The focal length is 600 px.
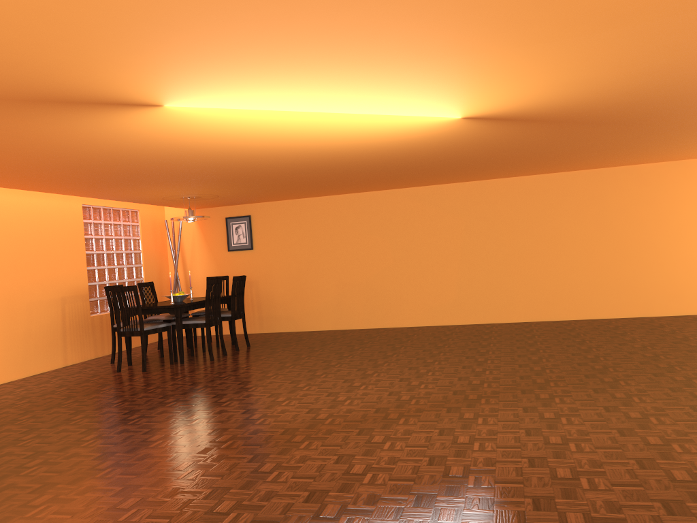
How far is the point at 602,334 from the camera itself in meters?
5.77

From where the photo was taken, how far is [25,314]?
5.79 m

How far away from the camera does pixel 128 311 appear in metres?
5.97

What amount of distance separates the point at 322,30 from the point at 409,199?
538 cm

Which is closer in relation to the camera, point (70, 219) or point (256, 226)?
point (70, 219)

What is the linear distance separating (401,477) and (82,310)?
515 centimetres

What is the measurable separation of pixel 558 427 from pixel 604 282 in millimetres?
4379

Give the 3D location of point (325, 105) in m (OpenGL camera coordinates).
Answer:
(-0.12, 0.82, -3.16)

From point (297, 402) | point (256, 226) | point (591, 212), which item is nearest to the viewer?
point (297, 402)

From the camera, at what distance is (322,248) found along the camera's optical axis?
7.73 m

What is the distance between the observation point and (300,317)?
7833 millimetres

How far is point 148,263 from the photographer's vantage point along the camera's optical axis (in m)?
7.82

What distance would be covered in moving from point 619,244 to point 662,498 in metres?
5.24

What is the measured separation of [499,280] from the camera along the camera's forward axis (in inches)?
283

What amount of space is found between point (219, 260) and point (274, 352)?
2.36 meters

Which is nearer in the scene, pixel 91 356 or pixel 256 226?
pixel 91 356

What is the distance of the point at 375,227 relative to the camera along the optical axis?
755cm

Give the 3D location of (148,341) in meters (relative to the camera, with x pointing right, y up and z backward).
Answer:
(-2.55, -1.02, -7.72)

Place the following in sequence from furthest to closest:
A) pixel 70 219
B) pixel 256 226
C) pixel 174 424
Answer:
pixel 256 226 > pixel 70 219 > pixel 174 424

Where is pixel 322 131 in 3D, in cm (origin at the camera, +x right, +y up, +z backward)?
(-16, 82, -380)

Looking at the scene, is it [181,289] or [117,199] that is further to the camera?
[181,289]

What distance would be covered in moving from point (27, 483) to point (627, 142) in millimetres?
4949

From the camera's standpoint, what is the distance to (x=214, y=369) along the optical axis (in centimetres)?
541
